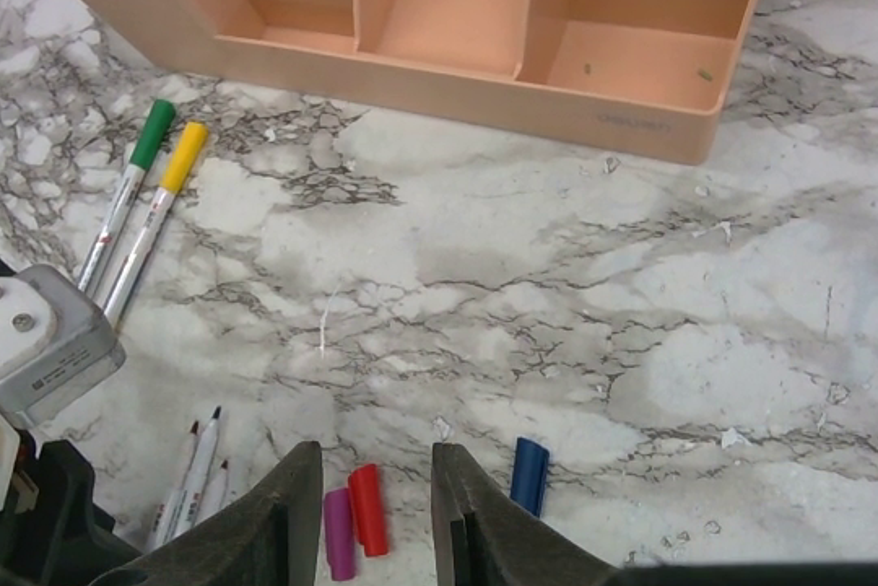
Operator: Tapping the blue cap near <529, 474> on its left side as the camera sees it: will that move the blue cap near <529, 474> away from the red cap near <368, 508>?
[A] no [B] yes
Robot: B
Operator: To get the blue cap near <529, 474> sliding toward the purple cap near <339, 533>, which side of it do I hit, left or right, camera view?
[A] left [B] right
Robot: B
